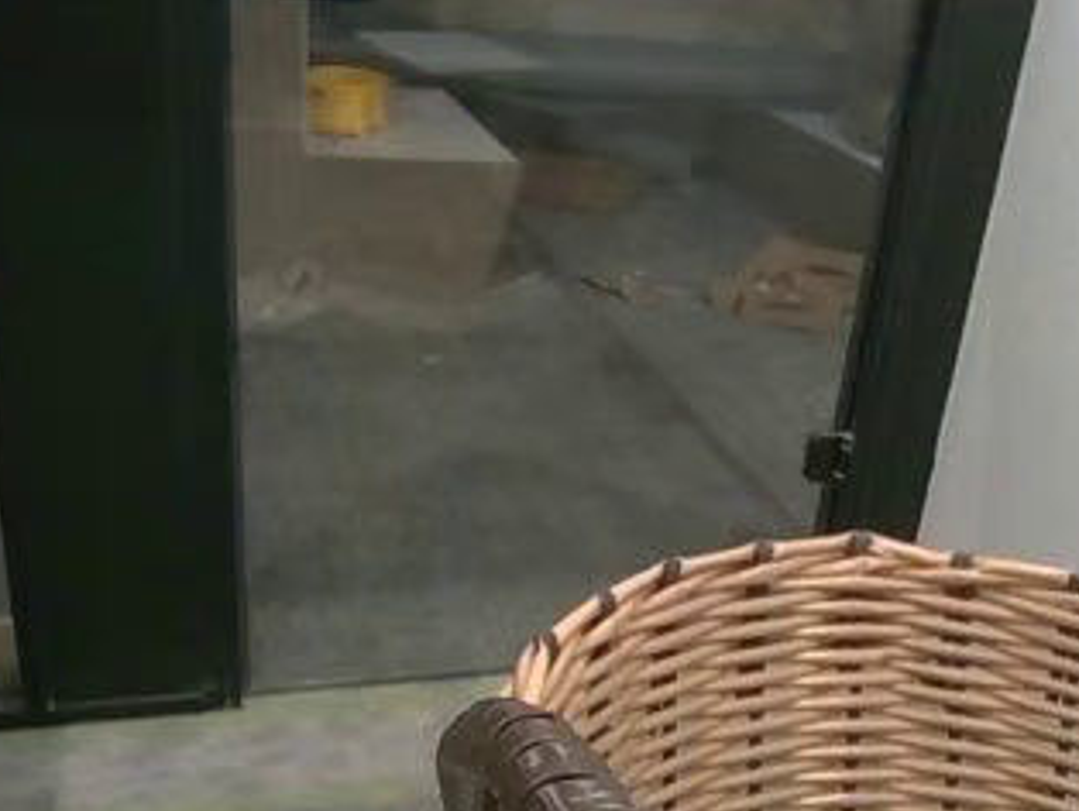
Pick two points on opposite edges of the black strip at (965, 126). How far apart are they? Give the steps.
Actual size ≈ 15.4 cm
Endpoints: (902, 112), (1006, 135)
Apparent size = sqrt((1006 - 902)^2 + (135 - 112)^2) = 107 px
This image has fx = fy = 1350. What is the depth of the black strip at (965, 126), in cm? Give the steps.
Depth = focal length * actual size / apparent size = 1350 * 15.4 / 107 = 194.3 cm
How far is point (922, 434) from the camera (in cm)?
209.8
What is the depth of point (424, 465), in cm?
188.8
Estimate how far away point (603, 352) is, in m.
1.901
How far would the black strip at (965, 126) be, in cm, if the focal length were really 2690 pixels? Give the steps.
Depth = focal length * actual size / apparent size = 2690 * 15.4 / 107 = 387.2 cm
